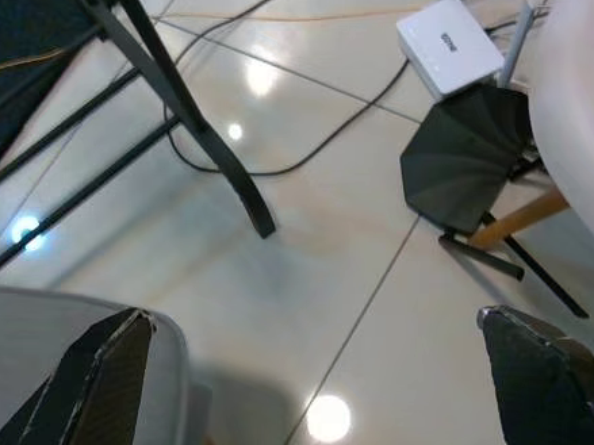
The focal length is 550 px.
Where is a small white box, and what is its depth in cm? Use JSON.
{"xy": [449, 49], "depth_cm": 79.4}
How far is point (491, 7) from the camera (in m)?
0.836
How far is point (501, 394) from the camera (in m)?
0.103
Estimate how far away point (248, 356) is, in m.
0.744
